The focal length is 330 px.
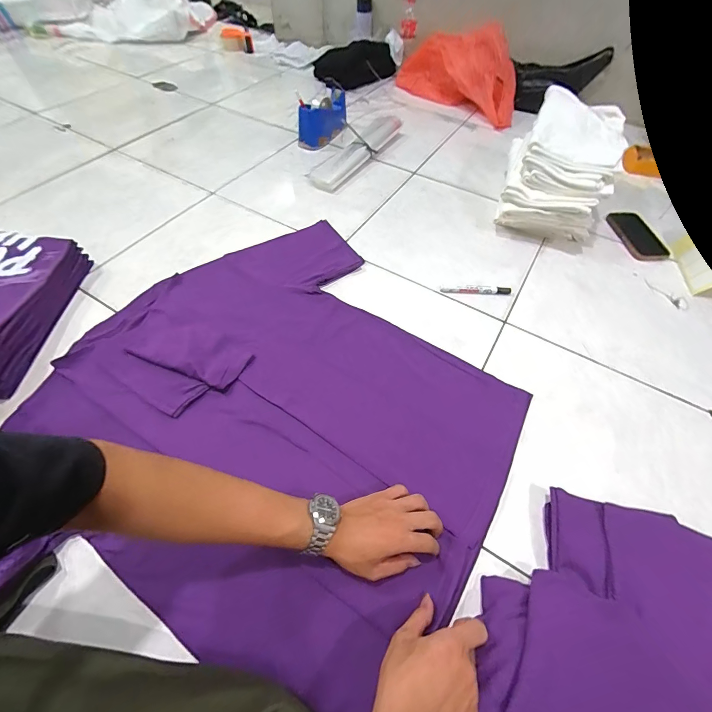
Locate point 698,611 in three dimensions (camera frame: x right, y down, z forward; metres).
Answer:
(0.396, 0.295, 0.382)

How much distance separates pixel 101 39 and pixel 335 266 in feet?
6.11

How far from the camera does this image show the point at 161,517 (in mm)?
309

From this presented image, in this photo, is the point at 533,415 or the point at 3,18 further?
the point at 3,18

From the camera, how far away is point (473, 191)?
87.0cm

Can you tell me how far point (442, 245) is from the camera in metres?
0.72

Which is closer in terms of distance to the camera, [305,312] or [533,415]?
[533,415]

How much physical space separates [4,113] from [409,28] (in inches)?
54.33

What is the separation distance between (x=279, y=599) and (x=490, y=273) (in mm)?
678

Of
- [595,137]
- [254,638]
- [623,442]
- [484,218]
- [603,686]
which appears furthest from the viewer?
[484,218]

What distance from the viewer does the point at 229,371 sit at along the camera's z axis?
1.890ft

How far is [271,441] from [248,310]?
0.905 ft

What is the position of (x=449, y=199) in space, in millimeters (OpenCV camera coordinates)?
(237, -395, 835)

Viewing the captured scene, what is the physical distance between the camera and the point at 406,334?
0.63 meters

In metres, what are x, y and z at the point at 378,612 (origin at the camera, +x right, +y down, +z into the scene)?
(0.027, 0.309, 0.399)

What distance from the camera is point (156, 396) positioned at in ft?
1.81

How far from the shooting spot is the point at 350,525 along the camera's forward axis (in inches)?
15.91

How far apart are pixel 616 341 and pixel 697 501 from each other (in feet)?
0.90

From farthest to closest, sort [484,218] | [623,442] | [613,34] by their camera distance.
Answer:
[613,34] > [484,218] > [623,442]

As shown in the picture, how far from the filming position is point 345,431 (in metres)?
0.53

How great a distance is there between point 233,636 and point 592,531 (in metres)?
0.47

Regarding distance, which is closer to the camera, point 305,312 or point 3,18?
point 305,312

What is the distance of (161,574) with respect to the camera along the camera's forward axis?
422 millimetres
